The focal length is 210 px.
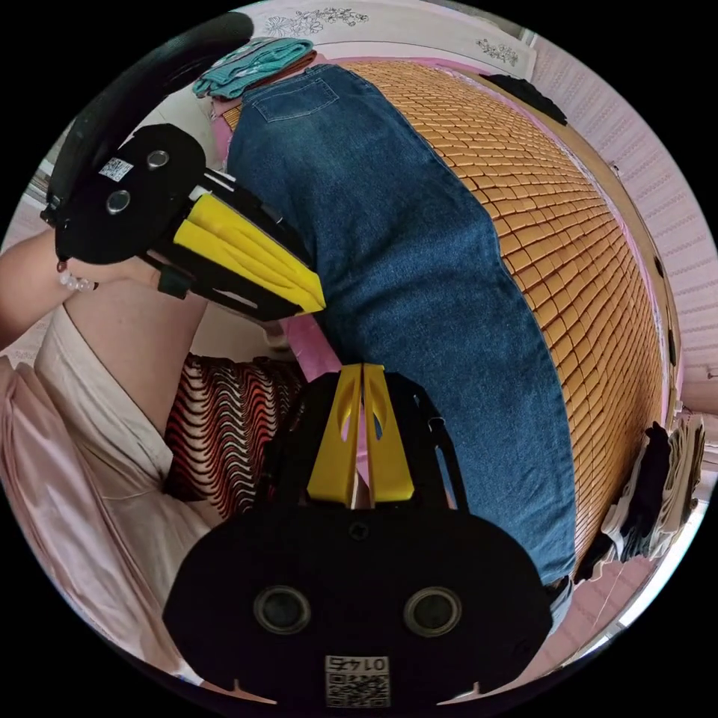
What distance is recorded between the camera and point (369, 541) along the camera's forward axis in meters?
0.04

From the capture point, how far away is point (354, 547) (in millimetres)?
40

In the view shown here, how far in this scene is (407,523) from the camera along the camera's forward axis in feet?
0.15

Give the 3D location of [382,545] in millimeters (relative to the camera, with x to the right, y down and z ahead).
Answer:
(6, 44, 41)

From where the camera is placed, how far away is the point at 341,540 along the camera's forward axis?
0.137 feet

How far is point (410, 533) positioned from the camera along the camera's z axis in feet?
0.14

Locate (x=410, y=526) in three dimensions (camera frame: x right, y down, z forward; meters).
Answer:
(0.013, 0.041, 0.044)

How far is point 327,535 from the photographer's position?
43 millimetres

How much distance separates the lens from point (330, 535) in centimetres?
4.3

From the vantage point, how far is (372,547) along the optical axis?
40 millimetres

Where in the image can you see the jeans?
(419, 285)
